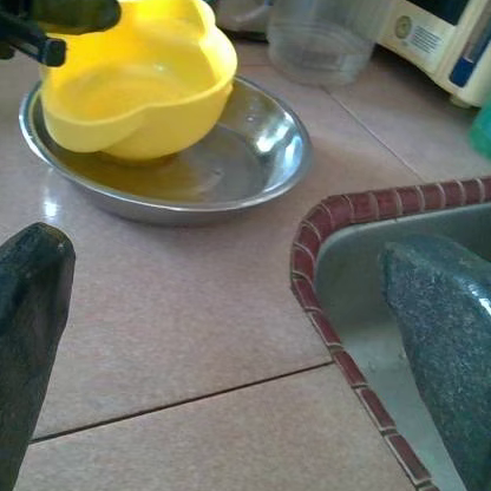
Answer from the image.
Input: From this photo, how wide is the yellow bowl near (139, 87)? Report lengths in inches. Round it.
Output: 4 in
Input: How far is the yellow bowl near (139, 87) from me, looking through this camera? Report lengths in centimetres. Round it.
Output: 30 cm
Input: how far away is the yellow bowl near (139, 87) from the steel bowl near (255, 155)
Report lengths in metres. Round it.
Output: 0.09 m
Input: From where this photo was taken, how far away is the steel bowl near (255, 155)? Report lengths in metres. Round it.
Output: 0.32 m
